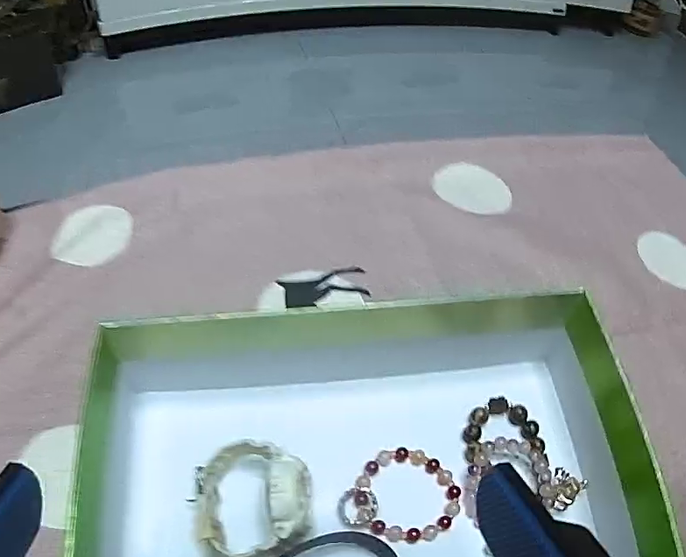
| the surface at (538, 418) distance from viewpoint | 0.31 m |
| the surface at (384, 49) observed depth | 1.62 m |
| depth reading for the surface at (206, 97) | 1.39 m |
